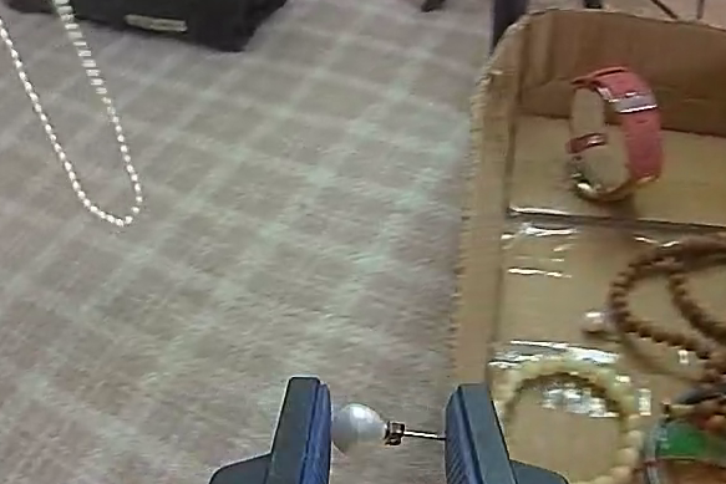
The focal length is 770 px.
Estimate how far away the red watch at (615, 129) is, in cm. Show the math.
Physical span ~ 5.8 cm
Opposite edges: (615, 66), (615, 200)
Apparent span = 200 - 66 = 134 px
Depth = focal length * physical span / apparent span = 770 * 5.8 / 134 = 33.3 cm
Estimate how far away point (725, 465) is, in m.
0.236
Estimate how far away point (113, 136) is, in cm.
40.6
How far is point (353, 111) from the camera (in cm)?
41.2
